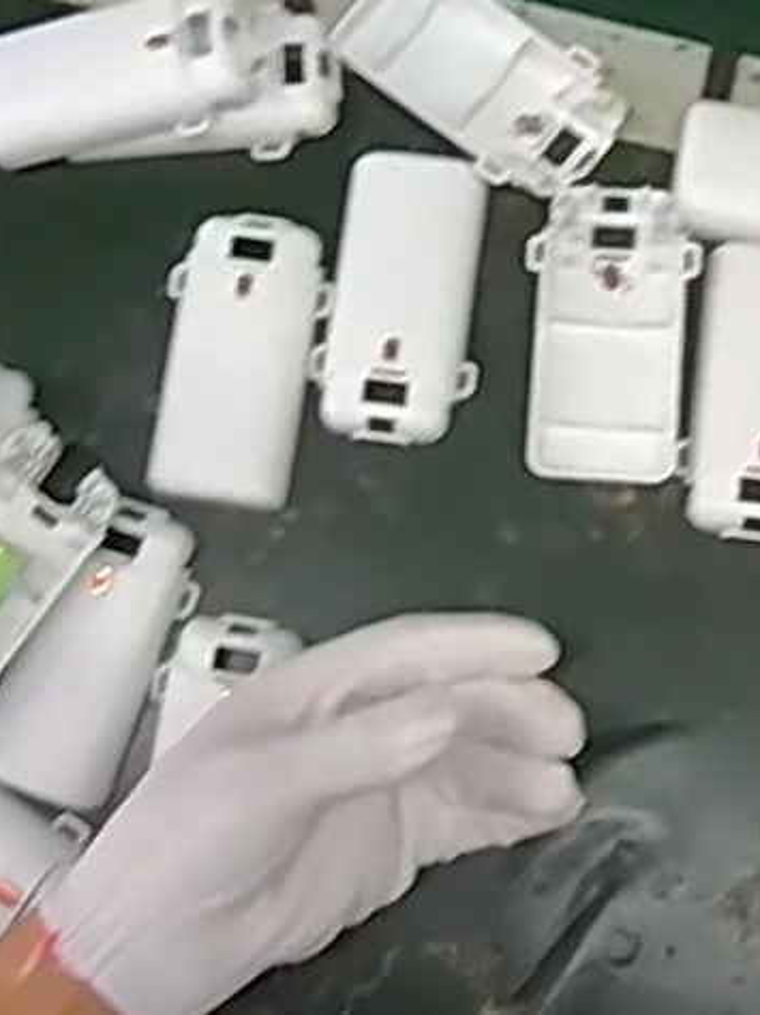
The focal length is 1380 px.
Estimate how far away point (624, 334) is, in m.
0.429
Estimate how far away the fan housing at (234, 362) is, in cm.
44.5
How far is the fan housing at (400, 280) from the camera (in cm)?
44.5
